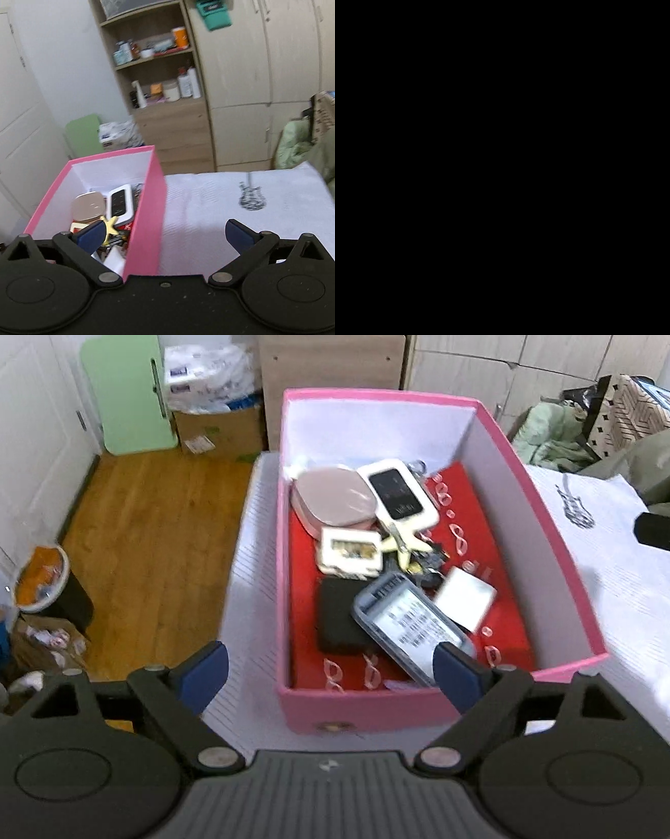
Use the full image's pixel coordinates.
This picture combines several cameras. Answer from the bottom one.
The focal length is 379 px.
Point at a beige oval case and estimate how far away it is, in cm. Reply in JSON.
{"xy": [334, 496], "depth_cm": 34.9}
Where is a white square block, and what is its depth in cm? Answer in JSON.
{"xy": [466, 600], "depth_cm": 29.4}
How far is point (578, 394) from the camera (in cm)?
105.6
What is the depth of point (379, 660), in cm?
28.1
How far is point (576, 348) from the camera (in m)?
0.942
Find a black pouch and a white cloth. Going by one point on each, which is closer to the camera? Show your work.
Black pouch: at (336, 619), depth ≈ 28.4 cm
White cloth: at (250, 550), depth ≈ 34.8 cm
Comparison: 28.4 < 34.8
Answer: black pouch
